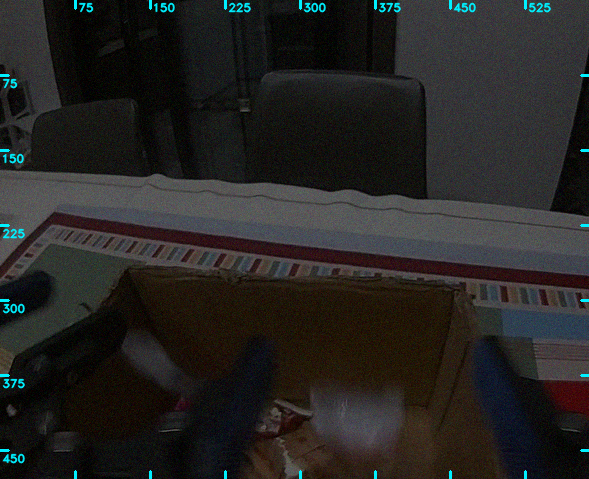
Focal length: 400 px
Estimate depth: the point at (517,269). 43.5cm
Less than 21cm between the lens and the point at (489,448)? yes
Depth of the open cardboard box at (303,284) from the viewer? 24.9cm
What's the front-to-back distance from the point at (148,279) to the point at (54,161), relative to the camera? 56.8cm
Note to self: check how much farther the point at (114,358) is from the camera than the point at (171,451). 17.8cm
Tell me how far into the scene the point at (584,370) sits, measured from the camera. 30.6cm
